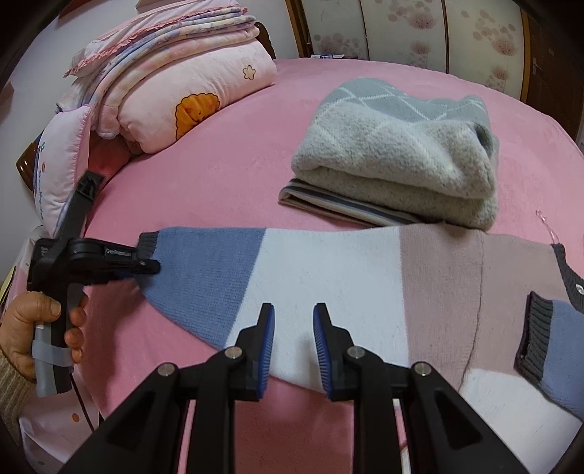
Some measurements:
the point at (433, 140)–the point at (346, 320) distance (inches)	7.0
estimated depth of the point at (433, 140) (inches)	6.1
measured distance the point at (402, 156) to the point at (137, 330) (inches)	12.9
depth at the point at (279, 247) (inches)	8.8
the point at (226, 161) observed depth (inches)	14.7
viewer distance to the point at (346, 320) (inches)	6.5
